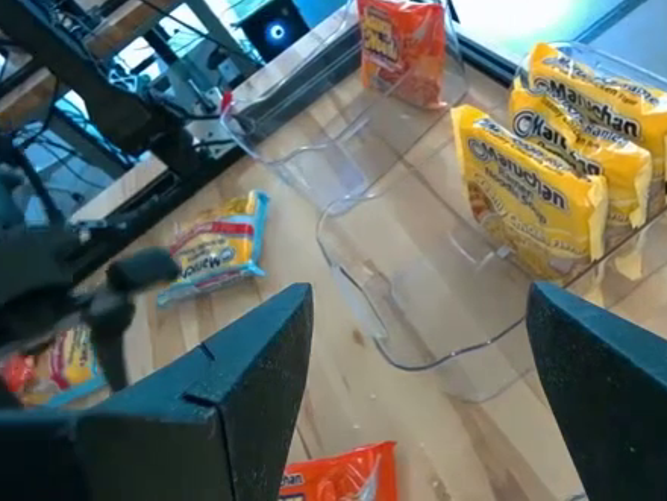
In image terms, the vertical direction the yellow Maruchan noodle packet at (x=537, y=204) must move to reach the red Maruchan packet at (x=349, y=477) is down.
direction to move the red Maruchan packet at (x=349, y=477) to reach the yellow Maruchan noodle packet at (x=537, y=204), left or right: right
